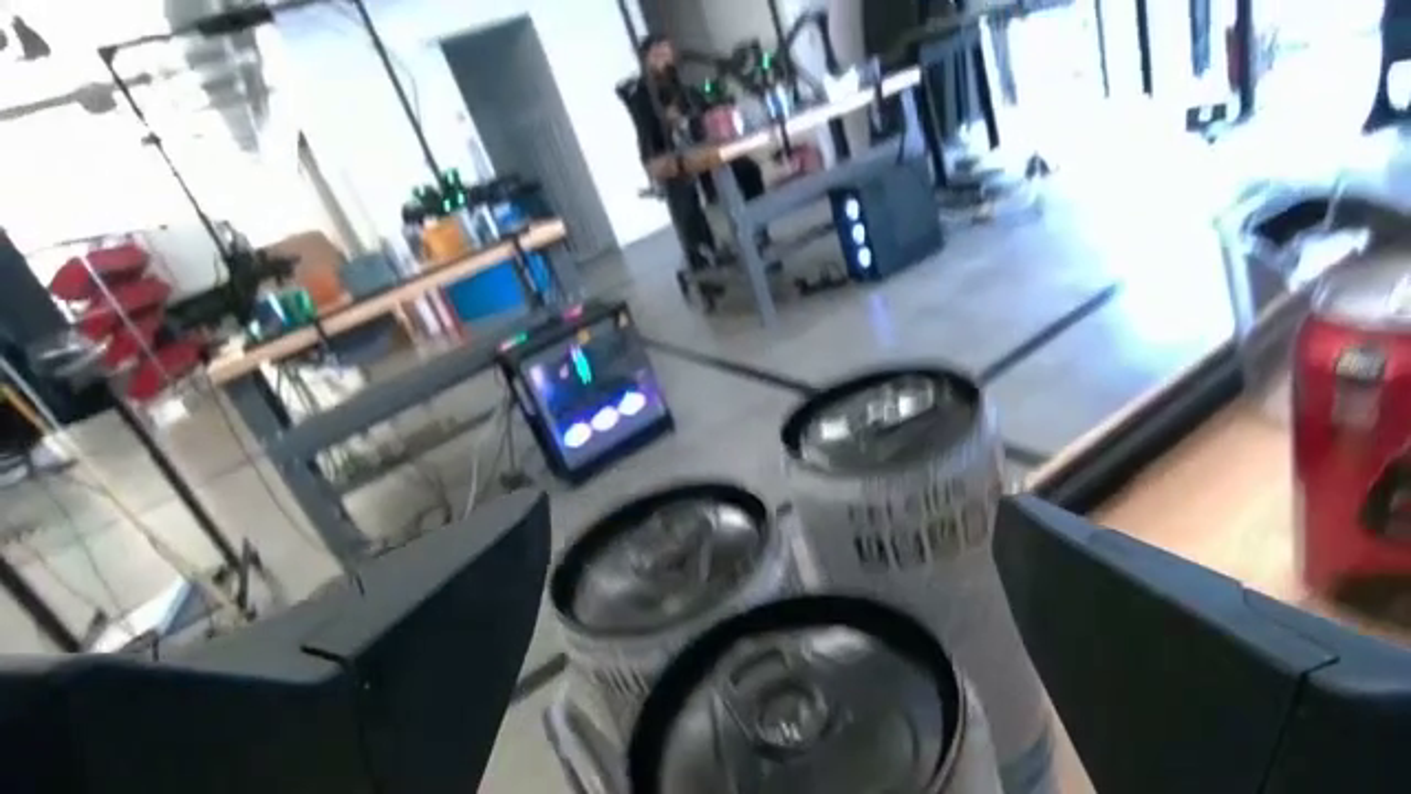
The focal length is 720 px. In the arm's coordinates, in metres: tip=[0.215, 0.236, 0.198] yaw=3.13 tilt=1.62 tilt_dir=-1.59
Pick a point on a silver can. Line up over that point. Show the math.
Silver can: at (816, 702)
Where the gripper would land: (825, 670)
Offset right in the image ≈ -0.003 m
Offset up in the image ≈ -0.006 m
Image right, in the arm's axes = (cos(yaw), sin(yaw)) = (cos(3.13), sin(3.13)) = (-1.000, 0.012)
Image up, in the arm's axes = (-sin(yaw), cos(yaw)) = (-0.012, -1.000)
Move = offset right × image right + offset up × image up = -0.003 × (-1.000, 0.012) + (-0.006) × (-0.012, -1.000) = (0.003, 0.006) m
Goal = tip + move = (0.215, 0.236) + (0.003, 0.006) = (0.218, 0.242) m
Length of the move = √(0.003² + 0.006²) = 0.007 m
Lined up already (within 0.02 m)? 0.007 < 0.02, so yes
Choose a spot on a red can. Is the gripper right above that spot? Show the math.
Red can: at (1354, 334)
Where the gripper would land: (825, 670)
Offset right in the image ≈ 0.184 m
Offset up in the image ≈ 0.121 m
Image right, in the arm's axes = (cos(yaw), sin(yaw)) = (cos(3.13), sin(3.13)) = (-1.000, 0.012)
Image up, in the arm's axes = (-sin(yaw), cos(yaw)) = (-0.012, -1.000)
Move = offset right × image right + offset up × image up = 0.184 × (-1.000, 0.012) + 0.121 × (-0.012, -1.000) = (-0.185, -0.119) m
Goal = tip + move = (0.215, 0.236) + (-0.185, -0.119) = (0.030, 0.117) m
Length of the move = √((-0.185)² + (-0.119)²) = 0.220 m
Lined up (within 0.02 m)? 0.220 ≥ 0.02, so no
